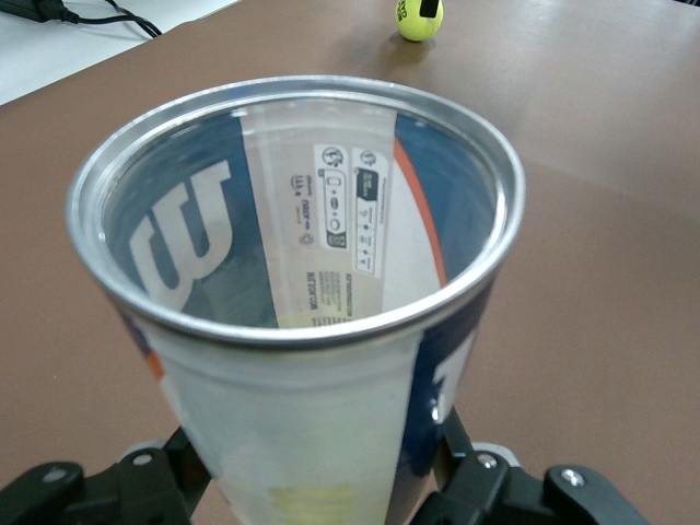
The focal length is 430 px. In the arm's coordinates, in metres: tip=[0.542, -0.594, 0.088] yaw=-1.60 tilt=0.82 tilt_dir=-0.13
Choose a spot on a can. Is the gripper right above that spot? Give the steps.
Can: pixel (318, 317)
Going straight down, the gripper lands at: (319, 487)
Error right in the image: about -0.005 m
Error up in the image: about 0.043 m
Image right, in the arm's axes = (cos(yaw), sin(yaw)) = (cos(-1.60), sin(-1.60)) = (-0.029, -1.000)
Image up, in the arm's axes = (-sin(yaw), cos(yaw)) = (1.000, -0.029)
Move = error right * image right + error up * image up = -0.005 * (-0.029, -1.000) + 0.043 * (1.000, -0.029) = (0.043, 0.004) m
Goal = tip + move = (0.542, -0.594) + (0.043, 0.004) = (0.585, -0.590) m
Distance to move = sqrt(0.043^2 + 0.004^2) = 0.043 m
Lined up (within 0.02 m)? 0.043 >= 0.02, so no
